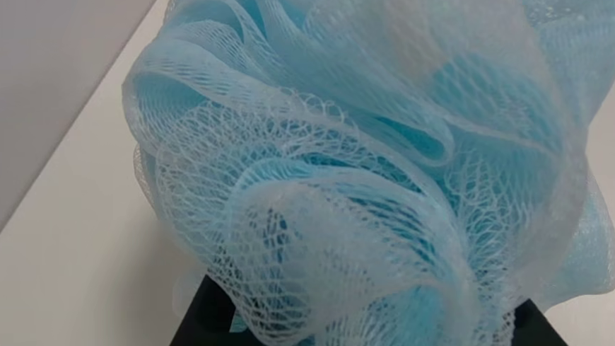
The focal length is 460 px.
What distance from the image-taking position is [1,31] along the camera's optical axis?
241mm

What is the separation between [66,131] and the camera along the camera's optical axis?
29.3 cm

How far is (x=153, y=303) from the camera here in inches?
9.25

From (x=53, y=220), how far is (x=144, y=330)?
9.2 centimetres

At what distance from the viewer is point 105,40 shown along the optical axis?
304mm

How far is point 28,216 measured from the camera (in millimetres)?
269

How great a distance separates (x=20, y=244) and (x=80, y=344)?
0.076m

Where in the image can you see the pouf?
[378, 161]

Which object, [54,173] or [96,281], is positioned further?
[54,173]

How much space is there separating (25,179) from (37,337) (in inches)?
3.78

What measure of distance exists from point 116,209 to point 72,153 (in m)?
0.053

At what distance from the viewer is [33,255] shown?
0.257 meters

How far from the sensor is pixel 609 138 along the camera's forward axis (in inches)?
9.34

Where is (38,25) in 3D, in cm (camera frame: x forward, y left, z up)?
(26.0, 15.2, 8.3)

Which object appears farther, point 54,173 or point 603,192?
point 54,173

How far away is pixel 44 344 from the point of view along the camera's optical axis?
234mm

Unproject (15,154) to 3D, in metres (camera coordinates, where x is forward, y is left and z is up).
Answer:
(0.265, 0.171, 0.011)
